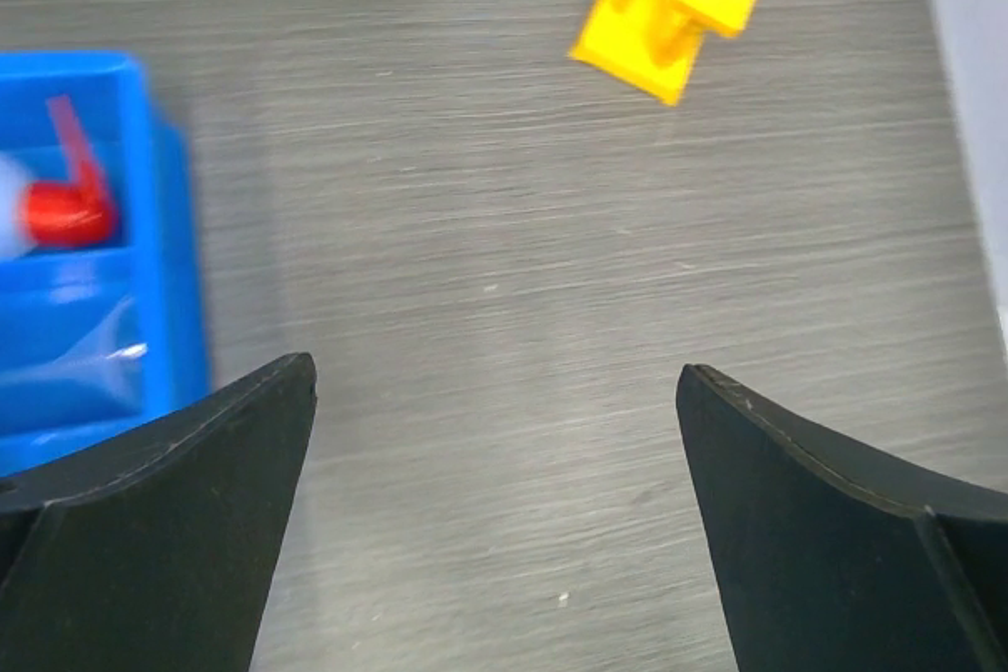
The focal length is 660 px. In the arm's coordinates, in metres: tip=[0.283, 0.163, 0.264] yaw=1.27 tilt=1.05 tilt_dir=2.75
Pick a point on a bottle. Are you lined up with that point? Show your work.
Bottle: pixel (19, 212)
Spot straight below the gripper: (438, 399)
Offset right in the image ≈ -0.214 m
Offset up in the image ≈ 0.091 m
Image right, in the arm's axes = (cos(yaw), sin(yaw)) = (cos(1.27), sin(1.27)) = (0.296, 0.955)
Image up, in the arm's axes = (-sin(yaw), cos(yaw)) = (-0.955, 0.296)
Move = offset right × image right + offset up × image up = -0.214 × (0.296, 0.955) + 0.091 × (-0.955, 0.296) = (-0.150, -0.177) m
New position = tip + move = (0.283, 0.163) + (-0.150, -0.177) = (0.133, -0.014) m
Distance to move = √((-0.150)² + (-0.177)²) = 0.232 m
Lined up (within 0.02 m)? 0.232 ≥ 0.02, so no
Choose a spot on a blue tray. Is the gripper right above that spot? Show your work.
Blue tray: pixel (122, 299)
Spot straight below the gripper: (438, 399)
Offset right in the image ≈ -0.178 m
Offset up in the image ≈ 0.054 m
Image right, in the arm's axes = (cos(yaw), sin(yaw)) = (cos(1.27), sin(1.27)) = (0.296, 0.955)
Image up, in the arm's axes = (-sin(yaw), cos(yaw)) = (-0.955, 0.296)
Move = offset right × image right + offset up × image up = -0.178 × (0.296, 0.955) + 0.054 × (-0.955, 0.296) = (-0.104, -0.154) m
New position = tip + move = (0.283, 0.163) + (-0.104, -0.154) = (0.179, 0.009) m
Distance to move = √((-0.104)² + (-0.154)²) = 0.186 m
Lined up (within 0.02 m)? 0.186 ≥ 0.02, so no
